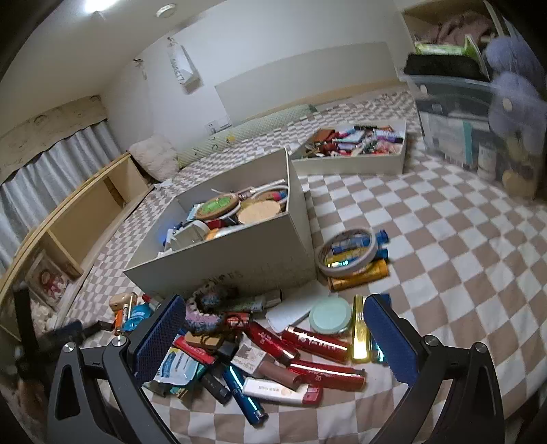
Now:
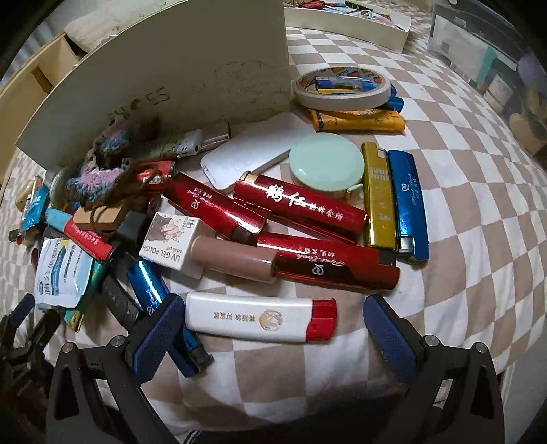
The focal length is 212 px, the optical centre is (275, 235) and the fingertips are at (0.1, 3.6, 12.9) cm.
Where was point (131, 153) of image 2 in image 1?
[222, 309]
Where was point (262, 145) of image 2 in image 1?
[299, 305]
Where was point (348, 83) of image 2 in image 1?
[353, 244]
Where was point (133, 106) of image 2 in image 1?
[220, 278]
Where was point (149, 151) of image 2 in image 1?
[234, 306]
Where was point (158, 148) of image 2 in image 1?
[239, 305]
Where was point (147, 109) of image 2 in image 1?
[229, 280]
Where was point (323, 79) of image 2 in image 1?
[336, 246]
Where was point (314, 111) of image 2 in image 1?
[328, 277]
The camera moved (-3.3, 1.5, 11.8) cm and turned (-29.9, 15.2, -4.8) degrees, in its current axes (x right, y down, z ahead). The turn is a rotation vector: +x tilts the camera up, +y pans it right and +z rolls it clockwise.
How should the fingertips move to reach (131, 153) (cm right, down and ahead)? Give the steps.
Match in image 1: (222, 309)
Lens distortion: too large to triangulate
Depth by eye ≈ 15.2 cm
Right of the camera ≈ -13.4 cm
Down from the camera ≈ -7.6 cm
Offset = (right, down, depth) - fingertips = (-13.4, -7.6, 15.2) - (0.1, 3.6, 12.9) = (-13.5, -11.2, 2.3) cm
Between the fingers? no
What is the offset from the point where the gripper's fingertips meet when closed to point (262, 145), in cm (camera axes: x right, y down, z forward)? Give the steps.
Match in image 1: (299, 305)
Lens distortion: too large to triangulate
Depth by eye ≈ 14.1 cm
Right of the camera ≈ -1.0 cm
Down from the camera ≈ -6.4 cm
Offset = (right, down, depth) - fingertips = (-1.0, -6.4, 14.1) - (0.1, 3.6, 12.9) = (-1.1, -10.0, 1.2) cm
Between the fingers? no
